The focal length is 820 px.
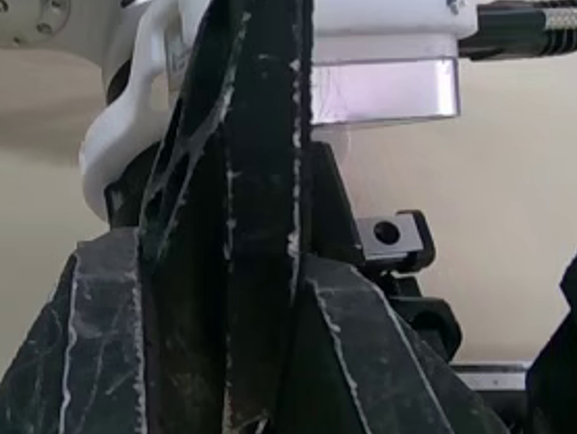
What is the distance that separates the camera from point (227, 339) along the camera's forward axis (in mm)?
81

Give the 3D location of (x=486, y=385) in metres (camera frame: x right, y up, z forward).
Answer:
(0.031, -0.026, 0.137)

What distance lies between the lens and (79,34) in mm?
220

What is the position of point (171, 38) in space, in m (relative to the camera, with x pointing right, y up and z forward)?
(-0.021, 0.032, 0.143)

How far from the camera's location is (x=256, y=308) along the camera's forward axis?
0.080m

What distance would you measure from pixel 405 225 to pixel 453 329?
0.048 m

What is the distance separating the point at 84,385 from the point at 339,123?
0.079m

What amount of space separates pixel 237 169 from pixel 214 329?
1.7 cm

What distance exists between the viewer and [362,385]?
7.0 cm

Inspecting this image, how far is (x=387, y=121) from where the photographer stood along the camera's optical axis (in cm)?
13.5

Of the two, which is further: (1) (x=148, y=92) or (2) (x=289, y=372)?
(1) (x=148, y=92)

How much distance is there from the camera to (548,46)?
155 mm

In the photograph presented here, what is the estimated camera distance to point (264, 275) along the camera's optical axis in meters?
0.079

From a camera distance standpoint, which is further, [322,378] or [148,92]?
[148,92]

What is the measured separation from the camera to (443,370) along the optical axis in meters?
0.073

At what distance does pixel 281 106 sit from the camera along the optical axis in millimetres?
78

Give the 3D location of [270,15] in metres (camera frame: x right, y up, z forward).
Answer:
(-0.002, 0.019, 0.078)

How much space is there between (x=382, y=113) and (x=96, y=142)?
0.190 ft
